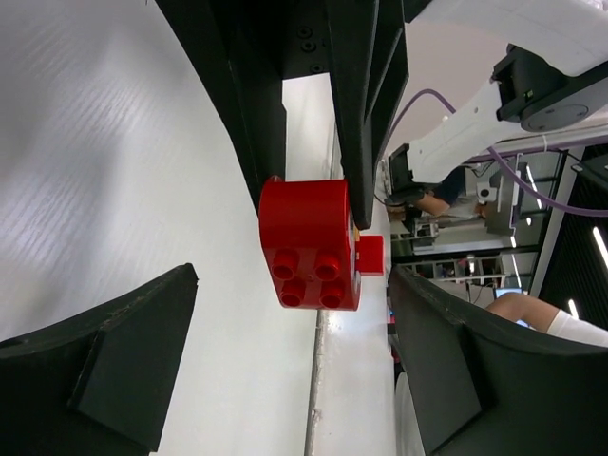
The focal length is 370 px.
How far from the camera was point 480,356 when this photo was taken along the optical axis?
0.241 feet

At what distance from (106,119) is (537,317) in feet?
3.297

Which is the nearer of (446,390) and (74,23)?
(446,390)

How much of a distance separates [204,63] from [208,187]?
16.1cm

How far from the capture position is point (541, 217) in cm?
555.8

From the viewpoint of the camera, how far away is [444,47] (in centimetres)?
76.8

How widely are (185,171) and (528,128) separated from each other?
35.1cm

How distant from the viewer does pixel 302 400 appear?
0.407 meters

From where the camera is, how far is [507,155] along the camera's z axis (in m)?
0.890

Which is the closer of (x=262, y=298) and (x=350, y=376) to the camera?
(x=262, y=298)

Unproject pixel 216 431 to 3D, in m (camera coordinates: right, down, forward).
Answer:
(-0.063, 0.141, 0.255)

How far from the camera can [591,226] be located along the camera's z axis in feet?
15.061

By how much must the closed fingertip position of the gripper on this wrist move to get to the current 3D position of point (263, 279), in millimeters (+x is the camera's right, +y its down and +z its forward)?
(-35, 30, 201)

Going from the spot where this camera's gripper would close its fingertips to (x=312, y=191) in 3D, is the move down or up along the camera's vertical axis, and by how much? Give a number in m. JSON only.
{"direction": "up", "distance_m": 0.032}

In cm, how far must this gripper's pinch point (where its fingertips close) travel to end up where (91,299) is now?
10.2

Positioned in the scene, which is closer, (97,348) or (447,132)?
(97,348)

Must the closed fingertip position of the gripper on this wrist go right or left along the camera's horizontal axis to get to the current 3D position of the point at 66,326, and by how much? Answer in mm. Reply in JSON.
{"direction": "left", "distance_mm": 50}

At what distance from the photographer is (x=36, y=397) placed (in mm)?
63

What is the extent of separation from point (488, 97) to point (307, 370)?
0.376 meters

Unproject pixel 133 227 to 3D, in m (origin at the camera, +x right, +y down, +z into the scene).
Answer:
(-0.097, -0.001, 0.207)

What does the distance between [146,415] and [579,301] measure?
592.2cm

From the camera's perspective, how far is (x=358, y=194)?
5.38 inches

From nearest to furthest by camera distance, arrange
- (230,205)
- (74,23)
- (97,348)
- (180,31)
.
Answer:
(97,348), (180,31), (74,23), (230,205)

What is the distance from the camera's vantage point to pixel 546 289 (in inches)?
214.35

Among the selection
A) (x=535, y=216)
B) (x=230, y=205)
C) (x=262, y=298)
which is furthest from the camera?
(x=535, y=216)

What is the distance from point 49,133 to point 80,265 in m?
0.061

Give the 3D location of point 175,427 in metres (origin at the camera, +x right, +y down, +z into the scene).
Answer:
(-0.079, 0.118, 0.219)
